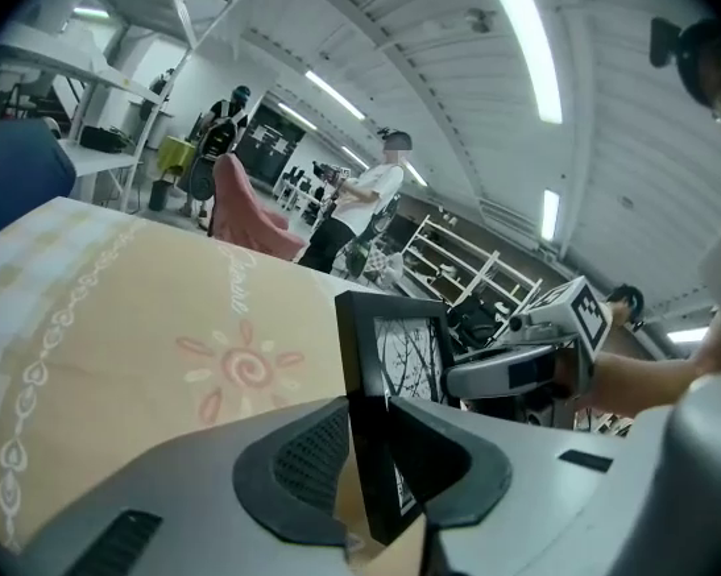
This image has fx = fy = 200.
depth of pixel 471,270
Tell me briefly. The depth is 12.6 ft.
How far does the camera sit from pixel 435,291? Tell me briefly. 13.9 ft.
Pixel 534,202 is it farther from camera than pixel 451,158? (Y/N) N
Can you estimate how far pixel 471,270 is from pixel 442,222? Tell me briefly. Close to 4.4 ft.
